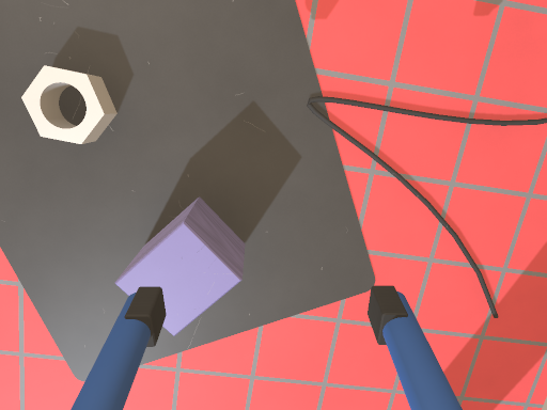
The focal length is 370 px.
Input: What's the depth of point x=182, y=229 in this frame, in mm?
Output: 191 mm
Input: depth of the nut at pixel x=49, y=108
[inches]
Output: 8.5 in
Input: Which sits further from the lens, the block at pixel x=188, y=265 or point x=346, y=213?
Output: point x=346, y=213
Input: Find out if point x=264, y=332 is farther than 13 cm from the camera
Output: yes
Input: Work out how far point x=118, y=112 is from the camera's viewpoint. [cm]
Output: 22.8 cm
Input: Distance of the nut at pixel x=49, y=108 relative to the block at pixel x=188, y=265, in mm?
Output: 123 mm
